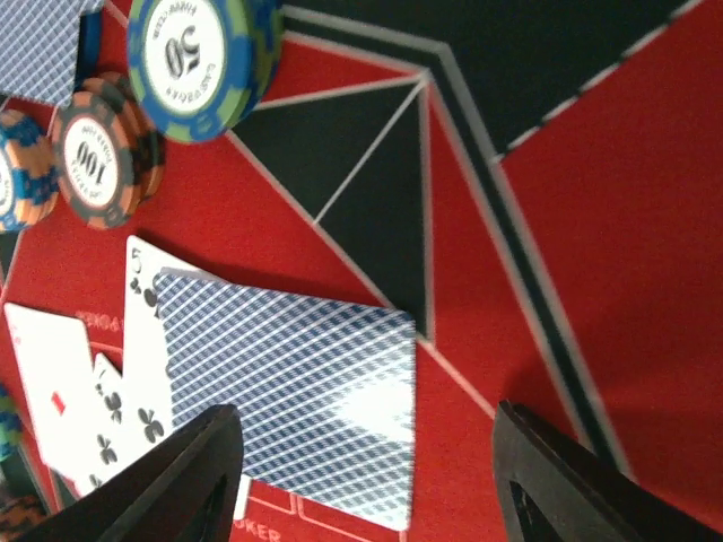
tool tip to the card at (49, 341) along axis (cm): 9
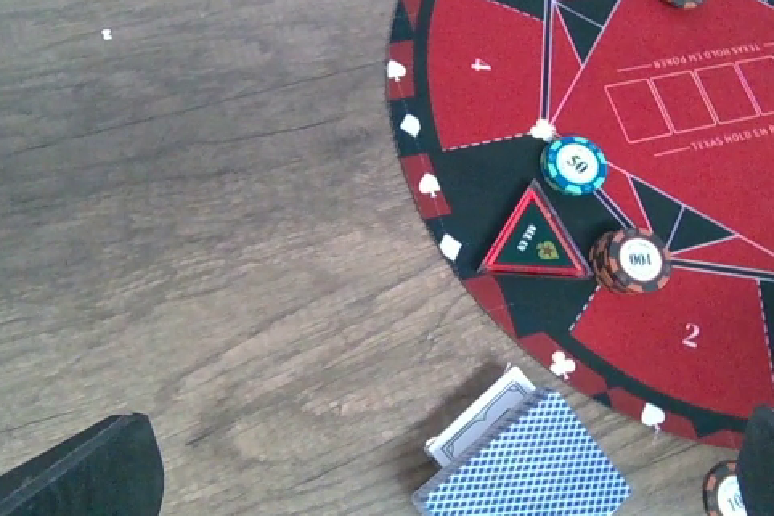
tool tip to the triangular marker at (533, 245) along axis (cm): 27
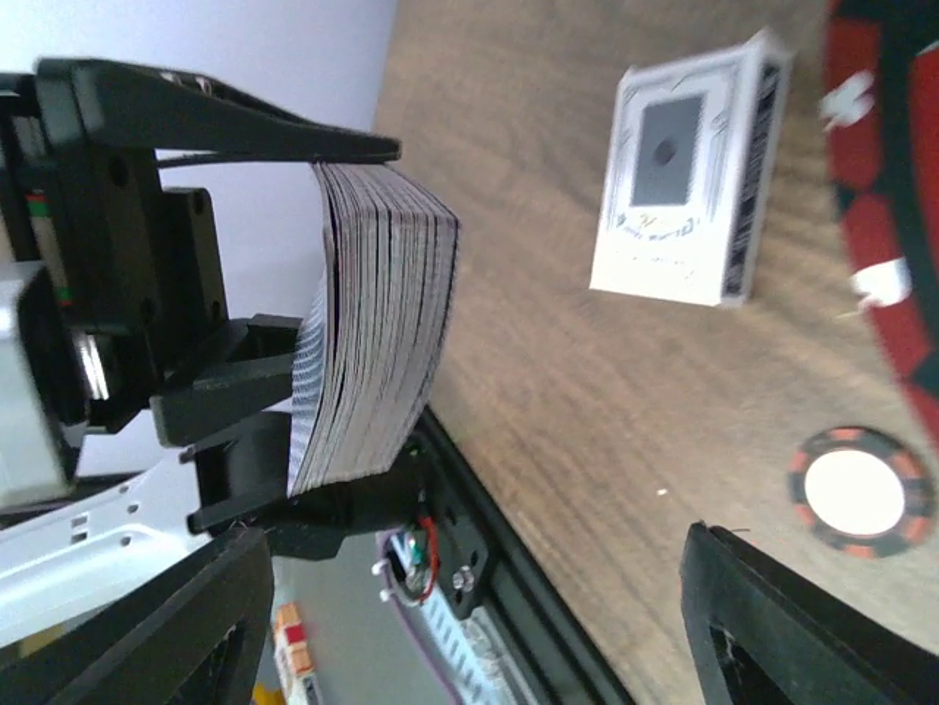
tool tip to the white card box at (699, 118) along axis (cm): 15
